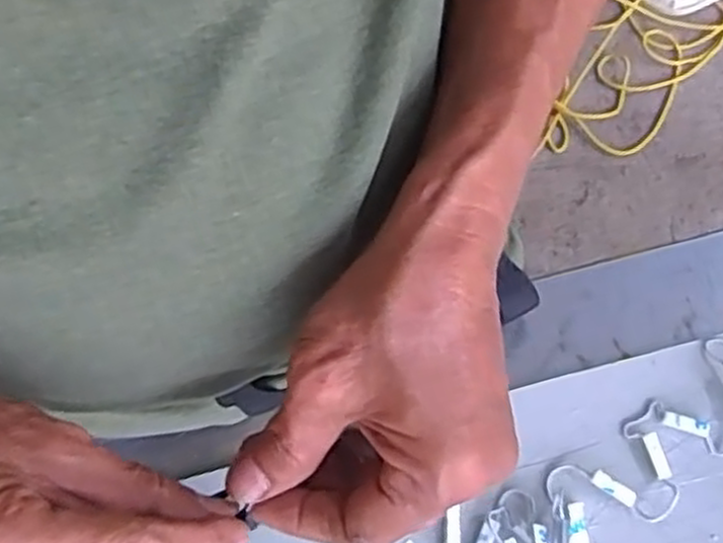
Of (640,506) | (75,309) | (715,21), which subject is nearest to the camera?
(75,309)

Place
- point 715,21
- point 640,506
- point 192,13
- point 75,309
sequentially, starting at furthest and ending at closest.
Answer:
point 715,21
point 640,506
point 75,309
point 192,13

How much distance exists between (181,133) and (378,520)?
0.137 m

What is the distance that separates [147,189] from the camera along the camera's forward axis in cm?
25.5

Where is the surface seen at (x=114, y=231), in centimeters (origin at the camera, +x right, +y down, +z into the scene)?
(-7.5, -1.2, 25.8)

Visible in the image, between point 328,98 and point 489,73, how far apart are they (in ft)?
0.193

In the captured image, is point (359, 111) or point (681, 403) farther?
point (681, 403)

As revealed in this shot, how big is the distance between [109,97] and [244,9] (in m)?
0.047

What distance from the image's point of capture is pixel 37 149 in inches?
9.76

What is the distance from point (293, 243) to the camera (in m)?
0.280

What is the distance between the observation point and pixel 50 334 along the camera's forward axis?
0.917 ft

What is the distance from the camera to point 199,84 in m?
0.246

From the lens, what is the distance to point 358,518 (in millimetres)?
267

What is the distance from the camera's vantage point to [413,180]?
0.271 metres

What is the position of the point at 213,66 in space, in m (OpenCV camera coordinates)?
(-0.042, -0.059, 0.245)

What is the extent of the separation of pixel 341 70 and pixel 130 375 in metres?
0.133

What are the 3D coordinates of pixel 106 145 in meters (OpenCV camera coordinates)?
(-0.075, -0.037, 0.252)

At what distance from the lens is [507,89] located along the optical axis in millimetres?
276

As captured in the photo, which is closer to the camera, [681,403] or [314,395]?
[314,395]

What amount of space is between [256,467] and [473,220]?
11.7 centimetres

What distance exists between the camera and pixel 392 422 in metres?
0.253

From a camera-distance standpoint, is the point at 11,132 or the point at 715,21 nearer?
the point at 11,132

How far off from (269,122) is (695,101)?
1274 millimetres
